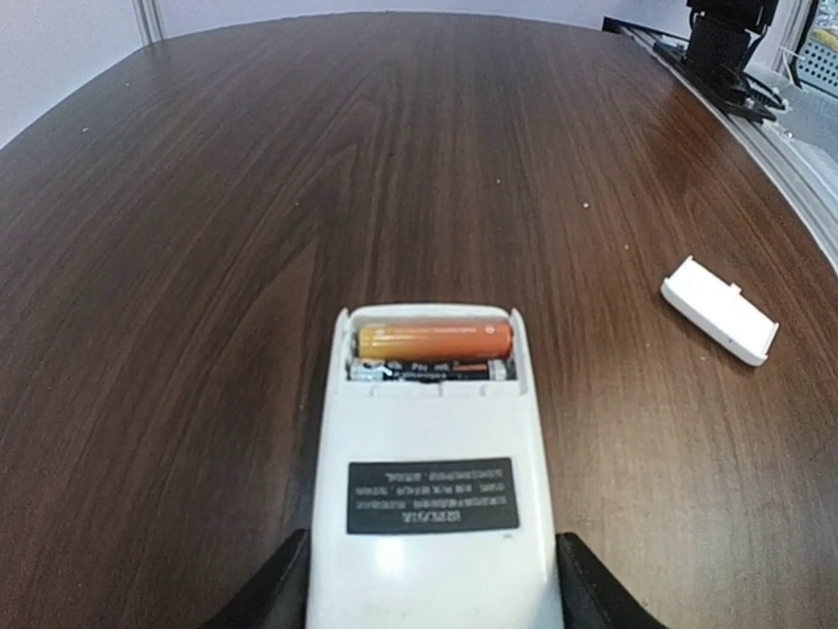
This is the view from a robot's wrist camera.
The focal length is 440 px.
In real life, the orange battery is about 4.2 centimeters long.
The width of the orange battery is 1.0 centimeters.
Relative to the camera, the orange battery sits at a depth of 12.0 centimeters.
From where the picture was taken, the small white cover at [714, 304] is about 14.8 centimeters away.
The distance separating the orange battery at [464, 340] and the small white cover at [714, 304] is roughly 10.6 centimeters.
